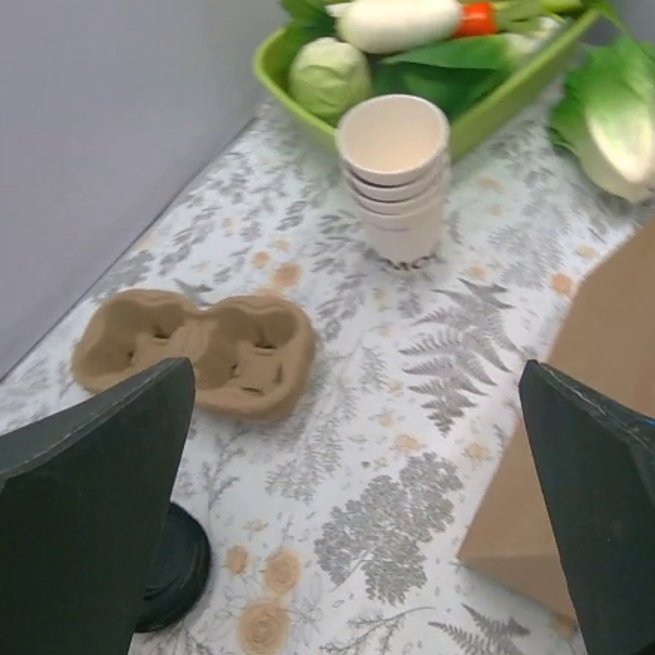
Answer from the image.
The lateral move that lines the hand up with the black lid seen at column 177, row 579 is 136 mm to the left.
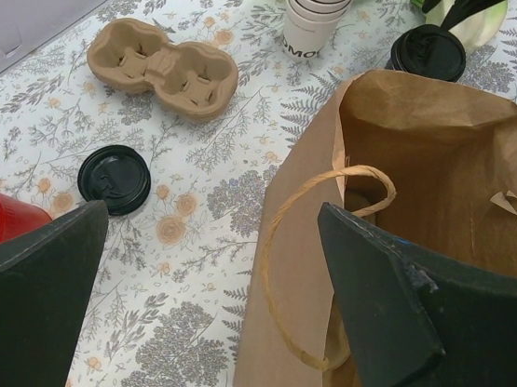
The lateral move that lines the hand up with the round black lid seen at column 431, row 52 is 268 mm to the right.
